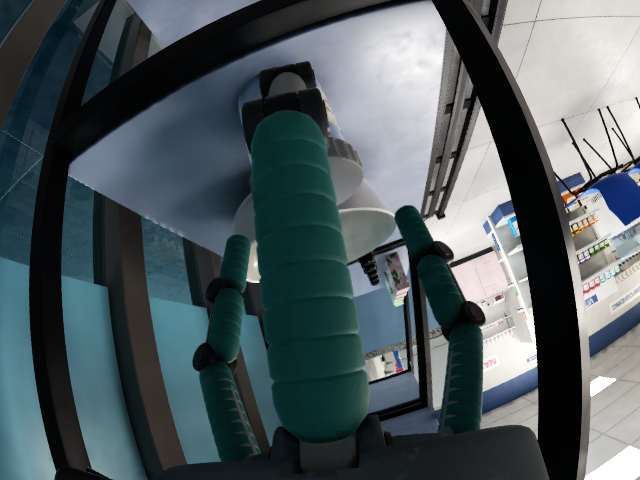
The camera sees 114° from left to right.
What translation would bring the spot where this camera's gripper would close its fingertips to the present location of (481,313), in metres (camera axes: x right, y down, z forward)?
(0.078, 0.060, -0.041)

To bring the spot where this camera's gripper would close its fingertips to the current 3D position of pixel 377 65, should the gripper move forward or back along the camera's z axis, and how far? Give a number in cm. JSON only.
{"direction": "forward", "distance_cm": 5.9}

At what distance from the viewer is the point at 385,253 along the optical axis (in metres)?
0.81

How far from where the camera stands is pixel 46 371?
13.5cm

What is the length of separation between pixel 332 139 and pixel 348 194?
5.3 cm

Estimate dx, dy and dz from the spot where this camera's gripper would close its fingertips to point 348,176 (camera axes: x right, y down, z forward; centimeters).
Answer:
(2.2, -1.5, 3.1)

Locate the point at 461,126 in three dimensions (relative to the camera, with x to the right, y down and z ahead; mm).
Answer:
(712, -571, 1443)

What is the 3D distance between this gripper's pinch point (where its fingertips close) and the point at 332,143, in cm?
3.4

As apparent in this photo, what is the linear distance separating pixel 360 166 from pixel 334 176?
0.058ft

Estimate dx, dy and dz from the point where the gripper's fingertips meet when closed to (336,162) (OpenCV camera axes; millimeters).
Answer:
(13, -20, 12)

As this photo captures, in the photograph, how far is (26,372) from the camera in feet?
0.55

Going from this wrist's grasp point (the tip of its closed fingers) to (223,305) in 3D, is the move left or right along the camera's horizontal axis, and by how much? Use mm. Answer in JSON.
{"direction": "left", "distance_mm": 46}

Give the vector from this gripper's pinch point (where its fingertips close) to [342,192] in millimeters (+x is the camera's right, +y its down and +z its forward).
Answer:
(19, -7, 50)

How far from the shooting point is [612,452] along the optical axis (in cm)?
177.2

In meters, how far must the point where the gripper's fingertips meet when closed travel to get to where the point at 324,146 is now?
0.11

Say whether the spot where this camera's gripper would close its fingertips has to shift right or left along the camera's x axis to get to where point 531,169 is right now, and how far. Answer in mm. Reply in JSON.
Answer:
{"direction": "right", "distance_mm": 89}

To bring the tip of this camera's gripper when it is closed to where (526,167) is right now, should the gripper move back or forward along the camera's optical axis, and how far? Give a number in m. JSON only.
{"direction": "back", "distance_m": 0.063}

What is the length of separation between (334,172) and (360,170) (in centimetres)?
1.9

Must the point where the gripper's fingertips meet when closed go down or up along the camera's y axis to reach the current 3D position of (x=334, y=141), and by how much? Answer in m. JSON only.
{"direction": "up", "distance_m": 0.033}

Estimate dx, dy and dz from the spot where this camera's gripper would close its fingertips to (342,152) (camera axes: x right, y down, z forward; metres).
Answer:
(0.017, -0.026, 0.012)
